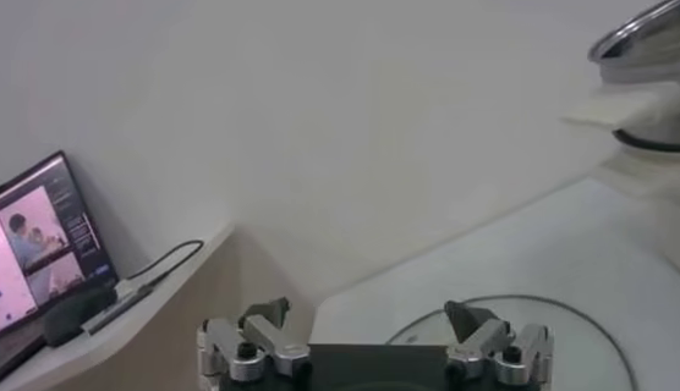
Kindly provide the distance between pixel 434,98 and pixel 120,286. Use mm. ~540 mm
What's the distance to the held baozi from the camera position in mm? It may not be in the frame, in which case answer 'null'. null
